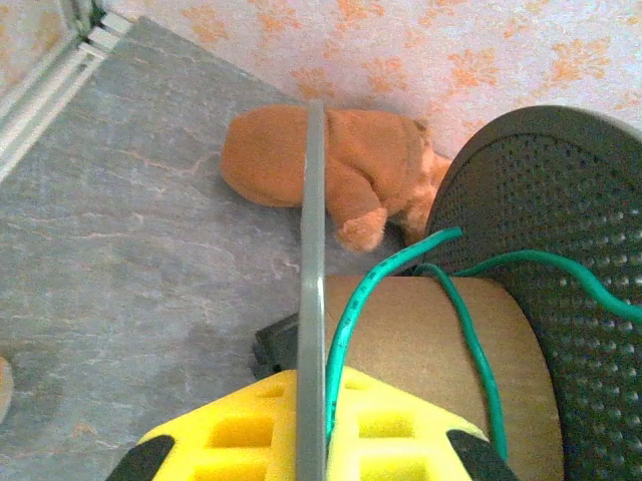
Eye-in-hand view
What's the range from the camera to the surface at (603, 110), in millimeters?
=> 410 mm
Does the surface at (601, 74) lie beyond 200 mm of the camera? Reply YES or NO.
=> YES
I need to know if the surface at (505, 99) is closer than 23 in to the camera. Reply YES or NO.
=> YES
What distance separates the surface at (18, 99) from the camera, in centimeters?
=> 42.4 cm
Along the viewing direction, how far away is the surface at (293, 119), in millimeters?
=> 382 mm
